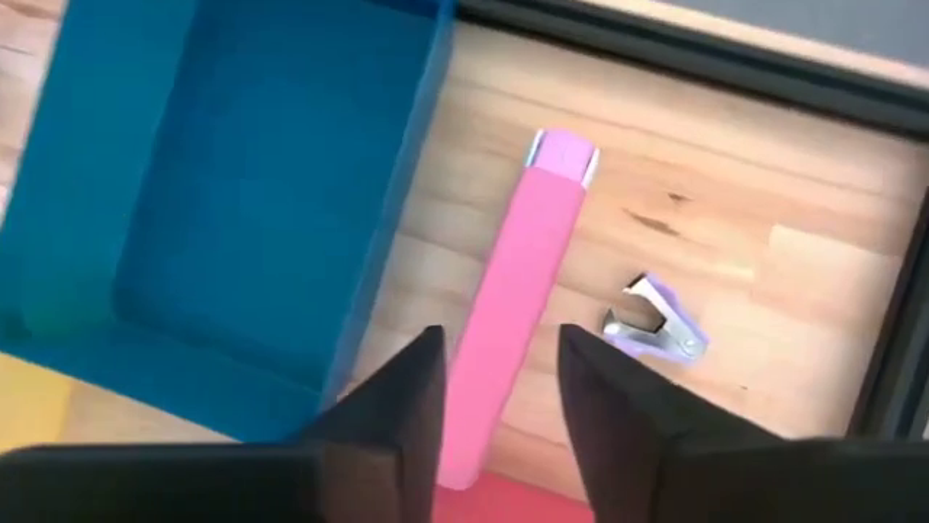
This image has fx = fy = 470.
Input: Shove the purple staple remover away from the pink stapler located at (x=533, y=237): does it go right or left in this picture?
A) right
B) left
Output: A)
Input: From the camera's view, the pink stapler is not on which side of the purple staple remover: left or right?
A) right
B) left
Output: A)
